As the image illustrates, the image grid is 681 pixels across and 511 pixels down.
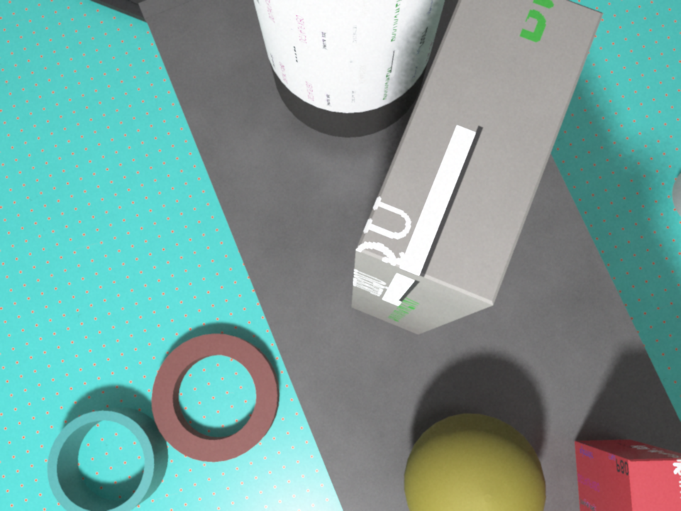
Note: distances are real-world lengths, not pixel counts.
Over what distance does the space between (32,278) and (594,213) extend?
550mm

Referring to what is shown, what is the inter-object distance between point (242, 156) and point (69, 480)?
15.20 inches

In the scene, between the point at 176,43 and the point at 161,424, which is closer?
the point at 176,43

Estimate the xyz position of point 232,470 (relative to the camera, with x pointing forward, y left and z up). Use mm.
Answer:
(638, 100, -199)

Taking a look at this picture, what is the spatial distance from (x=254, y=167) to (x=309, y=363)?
0.375 feet

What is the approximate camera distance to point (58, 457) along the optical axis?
59.6cm

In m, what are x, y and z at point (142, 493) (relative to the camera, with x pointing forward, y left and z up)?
(0.589, 0.170, -0.204)

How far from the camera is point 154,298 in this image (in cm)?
66.3

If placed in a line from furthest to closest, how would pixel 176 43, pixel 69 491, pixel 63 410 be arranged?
pixel 63 410
pixel 69 491
pixel 176 43

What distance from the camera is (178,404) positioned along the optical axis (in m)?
0.64

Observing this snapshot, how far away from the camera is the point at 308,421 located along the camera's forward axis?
36.8 cm

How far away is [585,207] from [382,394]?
392 mm

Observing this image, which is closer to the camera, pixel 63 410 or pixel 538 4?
pixel 538 4

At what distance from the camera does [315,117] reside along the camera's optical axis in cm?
37.1

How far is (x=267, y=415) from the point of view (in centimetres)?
62.2

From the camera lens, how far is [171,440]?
0.62 metres

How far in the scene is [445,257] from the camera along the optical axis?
0.600 feet
